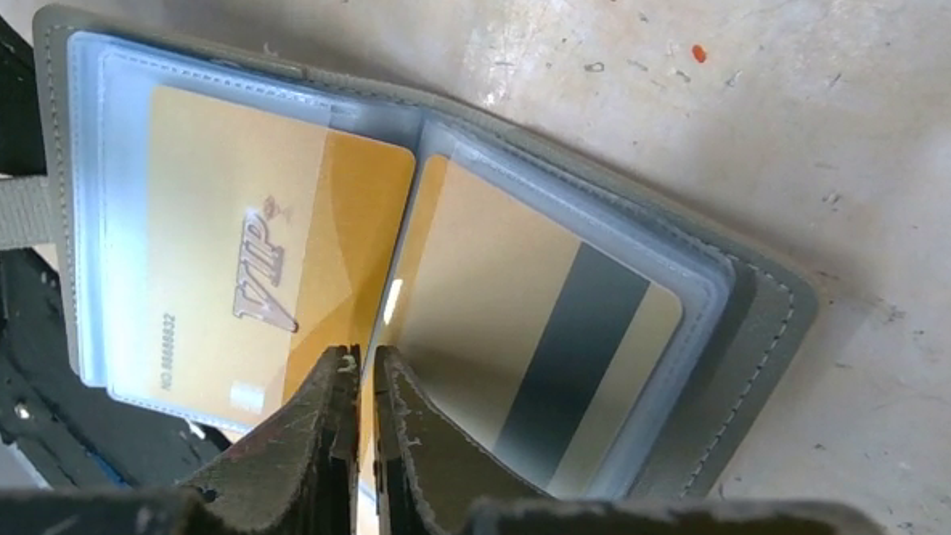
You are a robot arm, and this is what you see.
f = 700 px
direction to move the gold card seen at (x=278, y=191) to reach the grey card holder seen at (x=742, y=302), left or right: right
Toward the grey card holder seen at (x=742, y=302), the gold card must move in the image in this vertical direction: down.
